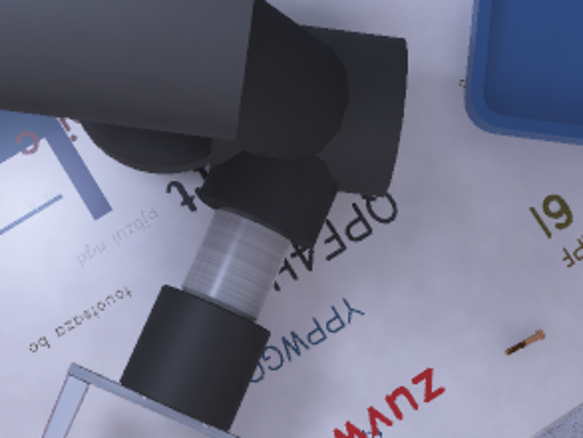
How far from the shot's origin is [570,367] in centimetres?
75.4

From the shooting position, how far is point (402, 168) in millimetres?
761

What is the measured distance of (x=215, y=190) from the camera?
2.132 ft

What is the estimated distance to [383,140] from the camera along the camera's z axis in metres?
0.642

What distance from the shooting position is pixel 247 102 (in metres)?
0.528

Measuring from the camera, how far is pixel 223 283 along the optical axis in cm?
64.4

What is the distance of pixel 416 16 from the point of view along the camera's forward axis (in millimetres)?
773

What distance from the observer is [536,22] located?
774 mm
